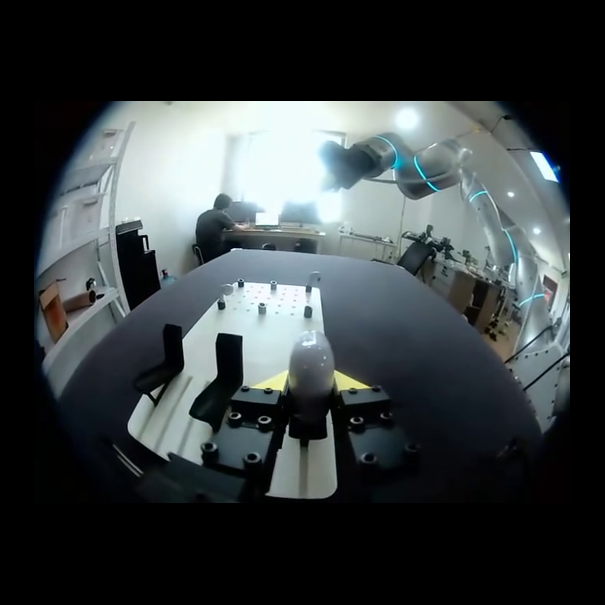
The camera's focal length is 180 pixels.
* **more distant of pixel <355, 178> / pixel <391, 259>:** pixel <391, 259>
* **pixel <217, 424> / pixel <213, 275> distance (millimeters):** 357
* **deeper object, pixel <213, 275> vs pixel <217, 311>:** pixel <213, 275>
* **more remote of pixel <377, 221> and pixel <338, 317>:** pixel <377, 221>
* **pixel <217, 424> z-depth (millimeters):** 78
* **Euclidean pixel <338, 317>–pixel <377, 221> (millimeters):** 2567
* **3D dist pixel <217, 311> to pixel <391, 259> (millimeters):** 2487
